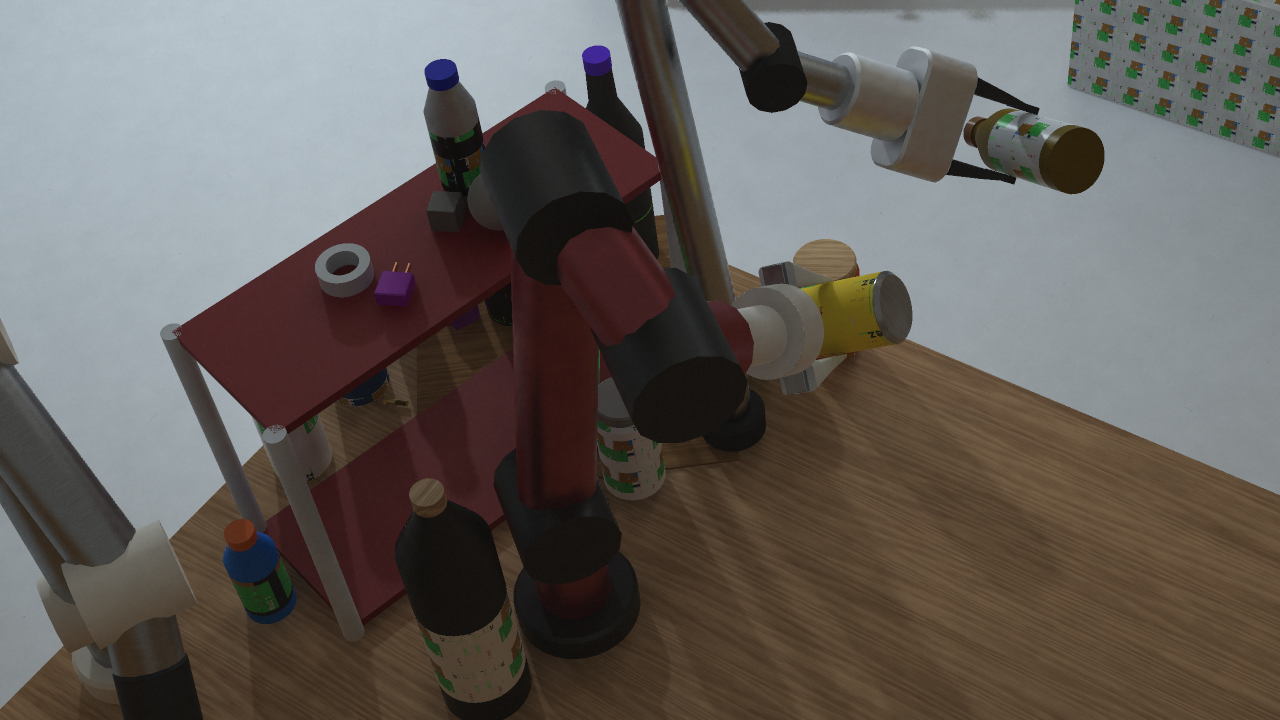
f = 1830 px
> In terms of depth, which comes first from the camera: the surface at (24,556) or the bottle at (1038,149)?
the bottle at (1038,149)
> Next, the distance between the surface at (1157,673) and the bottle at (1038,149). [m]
0.51 m
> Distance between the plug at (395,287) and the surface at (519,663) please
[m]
0.37 m
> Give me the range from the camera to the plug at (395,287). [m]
1.69 m
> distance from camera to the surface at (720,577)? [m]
1.85 m
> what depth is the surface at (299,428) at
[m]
1.92 m
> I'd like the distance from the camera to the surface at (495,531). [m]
1.92 m
